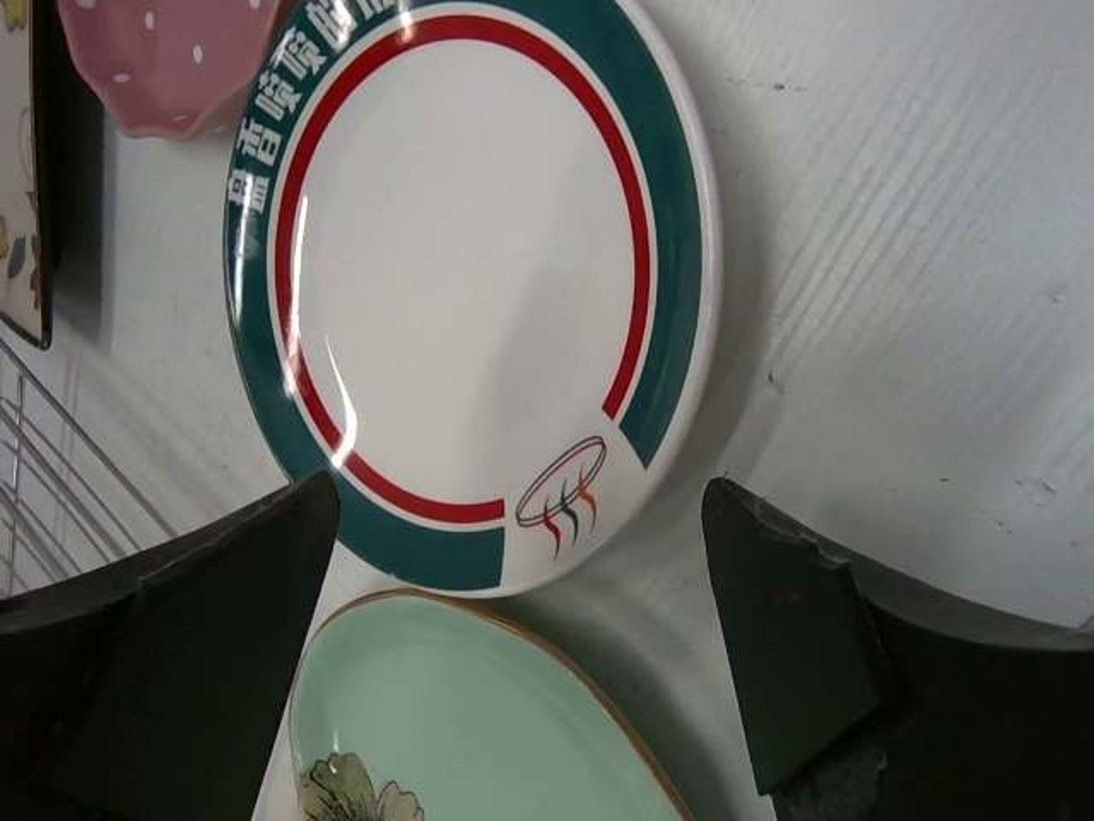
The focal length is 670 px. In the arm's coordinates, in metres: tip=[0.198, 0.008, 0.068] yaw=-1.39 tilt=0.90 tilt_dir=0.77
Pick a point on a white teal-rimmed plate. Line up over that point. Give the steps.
White teal-rimmed plate: at (472, 240)
Going straight down, the gripper lands at: (611, 460)
Offset right in the picture ~ -0.063 m
Offset up in the picture ~ 0.062 m
Picture right, in the arm's axes = (cos(yaw), sin(yaw)) = (cos(-1.39), sin(-1.39)) = (0.180, -0.984)
Picture up, in the arm's axes = (-sin(yaw), cos(yaw)) = (0.984, 0.180)
Move = offset right * picture right + offset up * picture up = -0.063 * (0.180, -0.984) + 0.062 * (0.984, 0.180) = (0.050, 0.073) m
Target = tip + move = (0.198, 0.008) + (0.050, 0.073) = (0.248, 0.081) m
Length of the move = sqrt(0.050**2 + 0.073**2) = 0.088 m
Already lined up (within 0.02 m)? 0.088 >= 0.02, so no
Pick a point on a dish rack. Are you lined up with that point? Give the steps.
Dish rack: at (74, 512)
Going straight down, the gripper lands at: (611, 460)
Offset right in the picture ~ -0.410 m
Offset up in the picture ~ -0.098 m
Picture right, in the arm's axes = (cos(yaw), sin(yaw)) = (cos(-1.39), sin(-1.39)) = (0.180, -0.984)
Picture up, in the arm's axes = (-sin(yaw), cos(yaw)) = (0.984, 0.180)
Move = offset right * picture right + offset up * picture up = -0.410 * (0.180, -0.984) + (-0.098) * (0.984, 0.180) = (-0.170, 0.386) m
Target = tip + move = (0.198, 0.008) + (-0.170, 0.386) = (0.028, 0.394) m
Length of the move = sqrt((-0.170)**2 + 0.386**2) = 0.422 m
Lined up (within 0.02 m)? 0.422 >= 0.02, so no
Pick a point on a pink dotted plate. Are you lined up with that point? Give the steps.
Pink dotted plate: at (168, 64)
Going straight down, the gripper lands at: (611, 460)
Offset right in the picture ~ -0.224 m
Offset up in the picture ~ 0.142 m
Picture right, in the arm's axes = (cos(yaw), sin(yaw)) = (cos(-1.39), sin(-1.39)) = (0.180, -0.984)
Picture up, in the arm's axes = (-sin(yaw), cos(yaw)) = (0.984, 0.180)
Move = offset right * picture right + offset up * picture up = -0.224 * (0.180, -0.984) + 0.142 * (0.984, 0.180) = (0.099, 0.246) m
Target = tip + move = (0.198, 0.008) + (0.099, 0.246) = (0.297, 0.254) m
Length of the move = sqrt(0.099**2 + 0.246**2) = 0.265 m
Lined up (within 0.02 m)? 0.265 >= 0.02, so no
